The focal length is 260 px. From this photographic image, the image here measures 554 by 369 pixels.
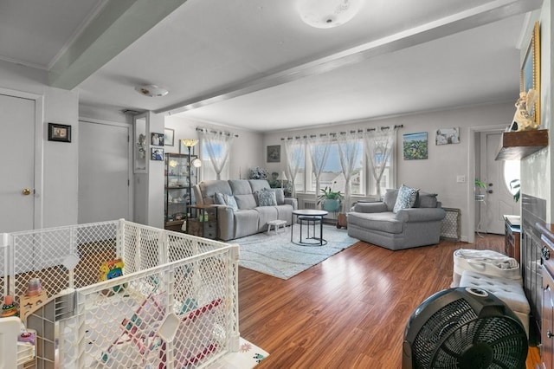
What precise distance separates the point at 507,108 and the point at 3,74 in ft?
21.8

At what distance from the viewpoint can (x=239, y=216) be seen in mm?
4504

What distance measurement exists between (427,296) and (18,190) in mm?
4362

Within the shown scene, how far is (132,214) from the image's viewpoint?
4730 millimetres

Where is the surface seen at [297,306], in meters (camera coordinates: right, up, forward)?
(0.17, -1.03, 2.21)

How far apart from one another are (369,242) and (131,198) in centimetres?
419

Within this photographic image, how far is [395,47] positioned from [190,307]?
241 cm

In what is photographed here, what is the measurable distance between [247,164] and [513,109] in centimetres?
522

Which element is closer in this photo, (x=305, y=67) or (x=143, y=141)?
(x=305, y=67)

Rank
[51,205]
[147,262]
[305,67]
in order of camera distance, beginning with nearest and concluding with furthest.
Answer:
[147,262] < [305,67] < [51,205]

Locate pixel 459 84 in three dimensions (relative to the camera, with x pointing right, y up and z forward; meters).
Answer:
(2.36, 1.30, 3.40)

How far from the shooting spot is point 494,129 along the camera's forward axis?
13.9 feet

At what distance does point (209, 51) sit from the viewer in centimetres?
246

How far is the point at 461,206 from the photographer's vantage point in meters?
4.44

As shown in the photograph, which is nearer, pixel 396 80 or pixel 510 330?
pixel 510 330

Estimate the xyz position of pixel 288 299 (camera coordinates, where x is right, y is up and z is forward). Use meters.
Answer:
(0.10, -1.02, 2.33)

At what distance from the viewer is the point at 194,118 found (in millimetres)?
5445

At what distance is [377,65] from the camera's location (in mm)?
2807

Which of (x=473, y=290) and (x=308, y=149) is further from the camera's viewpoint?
(x=308, y=149)

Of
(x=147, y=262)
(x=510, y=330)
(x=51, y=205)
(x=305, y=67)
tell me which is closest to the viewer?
(x=510, y=330)

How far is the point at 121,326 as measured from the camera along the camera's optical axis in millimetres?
995

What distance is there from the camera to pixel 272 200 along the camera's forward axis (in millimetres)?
5559

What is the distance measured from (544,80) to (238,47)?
7.33 ft
